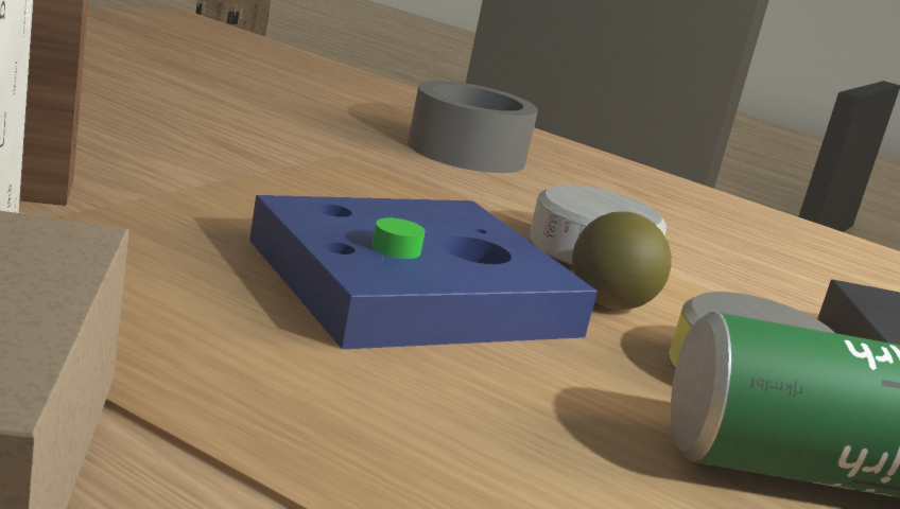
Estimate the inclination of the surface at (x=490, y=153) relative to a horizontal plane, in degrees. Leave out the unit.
90
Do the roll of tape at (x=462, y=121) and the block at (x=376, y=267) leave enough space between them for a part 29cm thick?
No
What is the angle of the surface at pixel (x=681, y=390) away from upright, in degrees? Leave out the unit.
0
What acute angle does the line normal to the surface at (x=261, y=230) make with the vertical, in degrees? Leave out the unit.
90
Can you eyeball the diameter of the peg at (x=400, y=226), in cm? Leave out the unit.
3
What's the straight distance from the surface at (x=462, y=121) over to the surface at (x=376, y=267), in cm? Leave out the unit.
33
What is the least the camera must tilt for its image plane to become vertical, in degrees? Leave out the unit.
20
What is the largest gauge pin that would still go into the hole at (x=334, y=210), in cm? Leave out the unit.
2
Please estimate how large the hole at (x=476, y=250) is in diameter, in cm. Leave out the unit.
4
